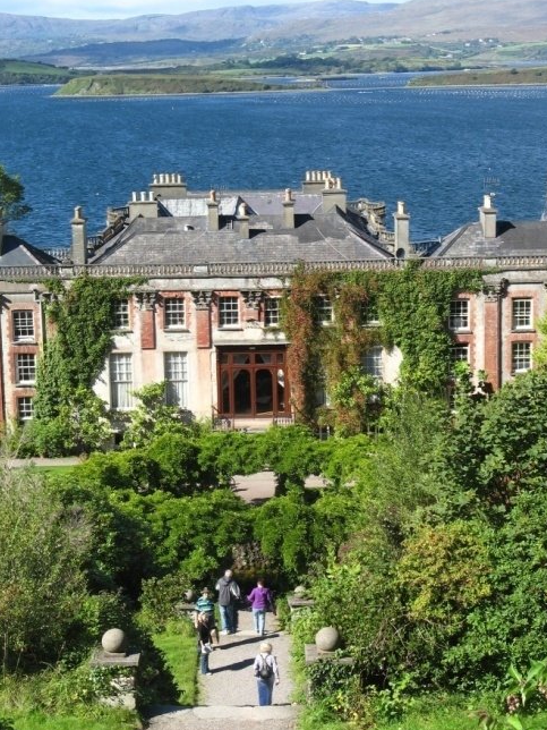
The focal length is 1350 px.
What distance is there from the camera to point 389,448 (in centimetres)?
3707

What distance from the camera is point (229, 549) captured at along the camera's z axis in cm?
3573

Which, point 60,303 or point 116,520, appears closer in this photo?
point 116,520

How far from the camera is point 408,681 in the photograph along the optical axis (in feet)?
81.2

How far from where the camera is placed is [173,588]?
3377 cm

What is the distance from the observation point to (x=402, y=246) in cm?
5484

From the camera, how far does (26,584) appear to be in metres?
25.8

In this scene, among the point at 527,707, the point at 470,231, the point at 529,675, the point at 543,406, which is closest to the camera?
the point at 529,675

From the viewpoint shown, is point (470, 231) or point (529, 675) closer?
point (529, 675)

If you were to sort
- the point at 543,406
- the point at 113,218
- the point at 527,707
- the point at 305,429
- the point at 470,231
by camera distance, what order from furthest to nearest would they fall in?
the point at 113,218
the point at 470,231
the point at 305,429
the point at 543,406
the point at 527,707

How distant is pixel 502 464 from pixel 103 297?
25275 millimetres

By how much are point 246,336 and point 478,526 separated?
83.4 feet

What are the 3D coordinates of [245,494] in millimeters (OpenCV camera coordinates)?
(-949, 4344, 45381)

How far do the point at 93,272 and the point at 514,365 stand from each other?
16.7 m

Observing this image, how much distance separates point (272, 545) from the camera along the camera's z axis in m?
35.6

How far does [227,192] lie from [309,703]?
45.3m

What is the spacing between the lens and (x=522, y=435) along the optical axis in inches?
1174

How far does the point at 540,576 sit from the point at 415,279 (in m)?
26.7

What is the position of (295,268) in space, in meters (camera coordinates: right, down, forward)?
(0.82, -3.71, 51.73)

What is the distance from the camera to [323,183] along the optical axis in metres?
68.2

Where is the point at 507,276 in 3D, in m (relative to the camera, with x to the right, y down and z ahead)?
(8.99, -3.41, 51.83)

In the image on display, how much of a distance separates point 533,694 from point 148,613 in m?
16.1

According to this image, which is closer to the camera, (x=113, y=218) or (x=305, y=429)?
(x=305, y=429)
